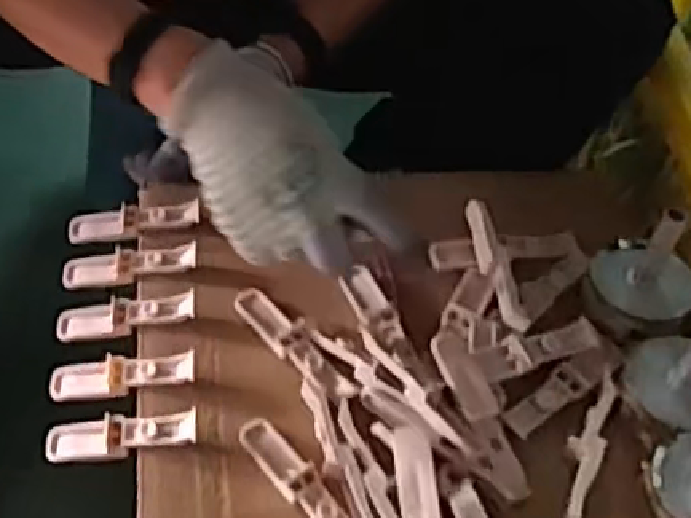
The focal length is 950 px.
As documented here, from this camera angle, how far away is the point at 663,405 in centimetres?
62.6

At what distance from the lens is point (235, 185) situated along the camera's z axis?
0.579 metres

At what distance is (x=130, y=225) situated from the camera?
687 millimetres

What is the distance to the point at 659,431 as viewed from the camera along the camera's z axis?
617mm

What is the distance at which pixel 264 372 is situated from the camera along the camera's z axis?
2.074 feet

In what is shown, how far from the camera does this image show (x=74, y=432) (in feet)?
1.956

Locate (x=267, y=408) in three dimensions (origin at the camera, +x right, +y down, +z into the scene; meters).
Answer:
(-0.055, 0.094, 0.617)

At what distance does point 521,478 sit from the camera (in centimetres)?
60.9

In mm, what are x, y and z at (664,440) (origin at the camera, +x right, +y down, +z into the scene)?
(170, 100, 615)

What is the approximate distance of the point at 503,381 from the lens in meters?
0.644

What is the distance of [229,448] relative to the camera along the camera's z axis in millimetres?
600
